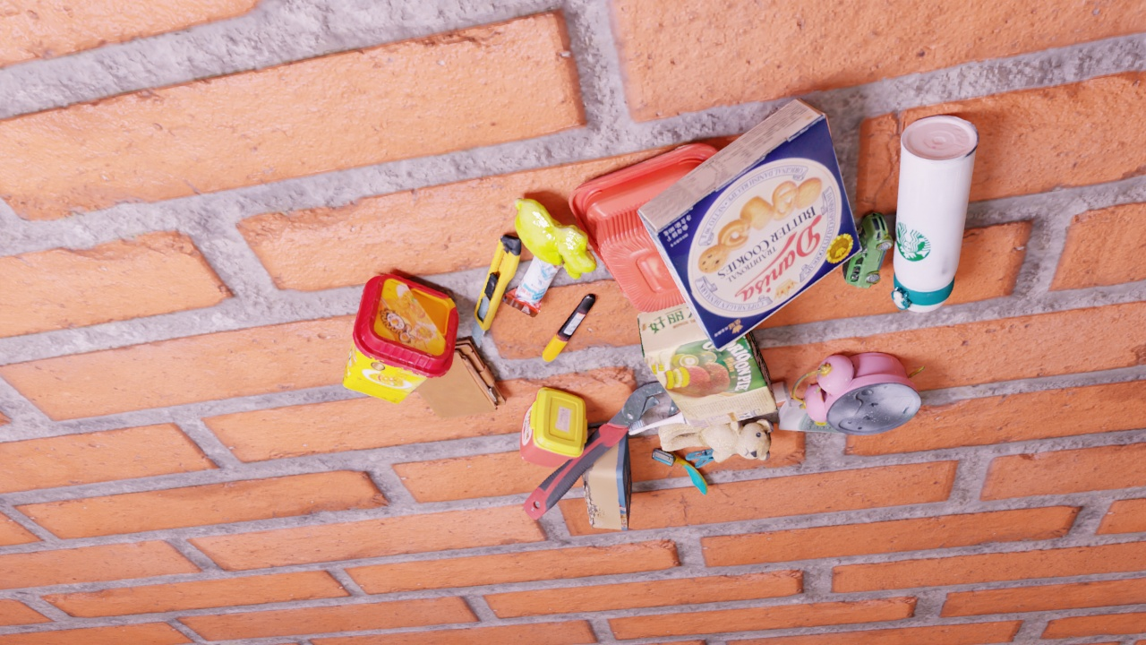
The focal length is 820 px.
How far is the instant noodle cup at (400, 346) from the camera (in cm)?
95.4
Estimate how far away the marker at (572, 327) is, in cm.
100.5
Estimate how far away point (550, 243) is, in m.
0.840
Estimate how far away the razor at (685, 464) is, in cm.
124.3
